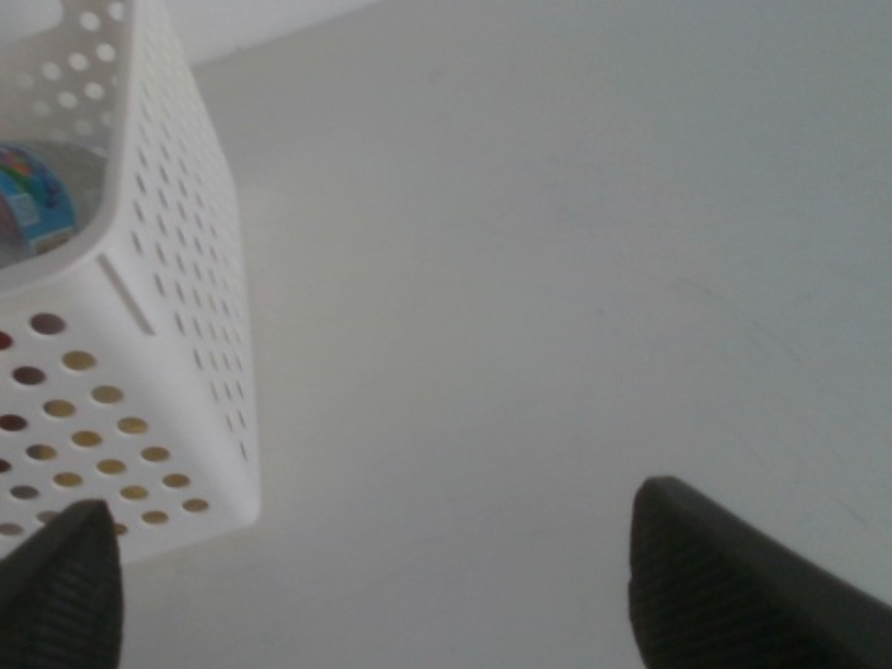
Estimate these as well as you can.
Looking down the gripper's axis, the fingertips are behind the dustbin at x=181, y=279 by 16.5 cm.
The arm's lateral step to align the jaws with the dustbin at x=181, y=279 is 6.1 cm left.
